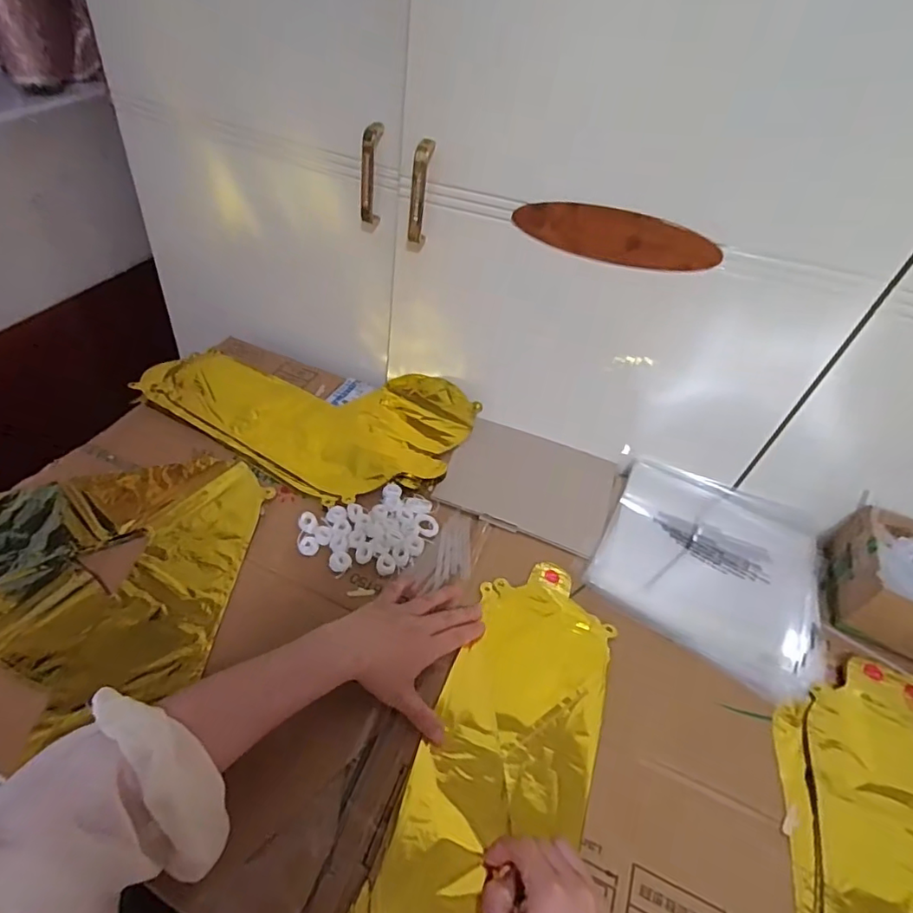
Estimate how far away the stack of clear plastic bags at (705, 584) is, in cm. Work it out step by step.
Edges: (604, 530), (825, 668)
Physical size ≈ 28.2 cm
Apparent size = √((825 − 604)² + (668 − 530)²) = 261 px
Focal length ≈ 550 px
Distance from the camera = focal length × physical size / apparent size = 550 × 28.2 / 261 = 59.4 cm
